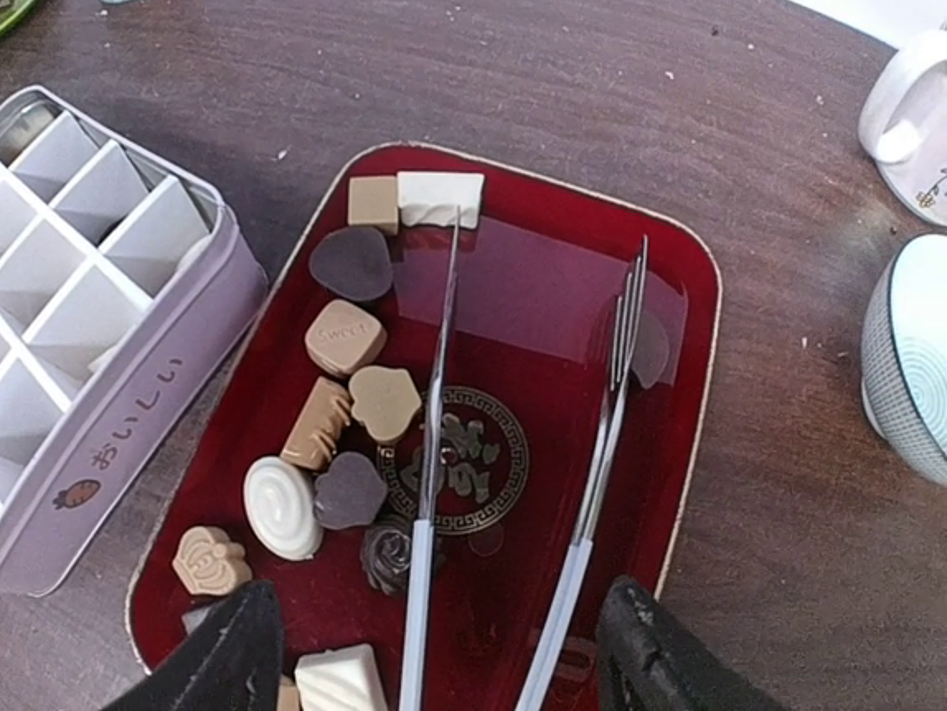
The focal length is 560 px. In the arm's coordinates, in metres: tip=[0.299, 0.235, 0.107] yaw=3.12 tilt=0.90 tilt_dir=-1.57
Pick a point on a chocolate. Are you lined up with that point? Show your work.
Chocolate: pixel (345, 337)
Going straight down, the gripper lands at: (445, 597)
Offset right in the image ~ -0.034 m
Offset up in the image ~ 0.094 m
Image right, in the arm's axes = (cos(yaw), sin(yaw)) = (cos(3.12), sin(3.12)) = (-1.000, 0.022)
Image up, in the arm's axes = (-sin(yaw), cos(yaw)) = (-0.022, -1.000)
Move = offset right * image right + offset up * image up = -0.034 * (-1.000, 0.022) + 0.094 * (-0.022, -1.000) = (0.032, -0.095) m
New position = tip + move = (0.299, 0.235) + (0.032, -0.095) = (0.331, 0.140) m
Length of the move = sqrt(0.032**2 + (-0.095)**2) = 0.100 m
Lined up (within 0.02 m)? 0.100 >= 0.02, so no
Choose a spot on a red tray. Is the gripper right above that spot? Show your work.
Red tray: pixel (551, 299)
Going straight down, the gripper lands at: (445, 597)
Offset right in the image ~ 0.047 m
Offset up in the image ~ 0.113 m
Image right, in the arm's axes = (cos(yaw), sin(yaw)) = (cos(3.12), sin(3.12)) = (-1.000, 0.022)
Image up, in the arm's axes = (-sin(yaw), cos(yaw)) = (-0.022, -1.000)
Move = offset right * image right + offset up * image up = 0.047 * (-1.000, 0.022) + 0.113 * (-0.022, -1.000) = (-0.049, -0.112) m
New position = tip + move = (0.299, 0.235) + (-0.049, -0.112) = (0.250, 0.123) m
Length of the move = sqrt((-0.049)**2 + (-0.112)**2) = 0.122 m
Lined up (within 0.02 m)? 0.122 >= 0.02, so no
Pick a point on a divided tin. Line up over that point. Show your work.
Divided tin: pixel (73, 299)
Going straight down, the gripper lands at: (445, 597)
Offset right in the image ~ -0.135 m
Offset up in the image ~ 0.095 m
Image right, in the arm's axes = (cos(yaw), sin(yaw)) = (cos(3.12), sin(3.12)) = (-1.000, 0.022)
Image up, in the arm's axes = (-sin(yaw), cos(yaw)) = (-0.022, -1.000)
Move = offset right * image right + offset up * image up = -0.135 * (-1.000, 0.022) + 0.095 * (-0.022, -1.000) = (0.133, -0.098) m
New position = tip + move = (0.299, 0.235) + (0.133, -0.098) = (0.432, 0.137) m
Length of the move = sqrt(0.133**2 + (-0.098)**2) = 0.165 m
Lined up to begin with (within 0.02 m)? 0.165 >= 0.02, so no
